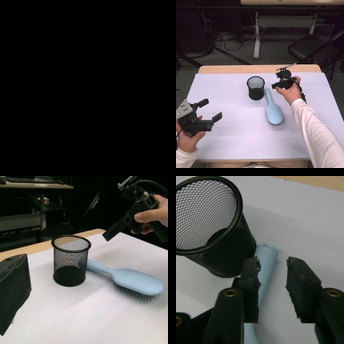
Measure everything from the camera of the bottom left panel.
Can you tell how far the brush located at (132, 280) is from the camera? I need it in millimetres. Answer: 345
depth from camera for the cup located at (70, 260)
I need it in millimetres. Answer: 327
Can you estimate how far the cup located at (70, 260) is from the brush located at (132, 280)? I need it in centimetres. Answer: 15.0
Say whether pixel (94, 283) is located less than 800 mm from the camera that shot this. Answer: Yes
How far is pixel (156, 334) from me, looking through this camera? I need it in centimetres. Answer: 26.9
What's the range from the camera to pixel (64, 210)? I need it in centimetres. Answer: 213.1
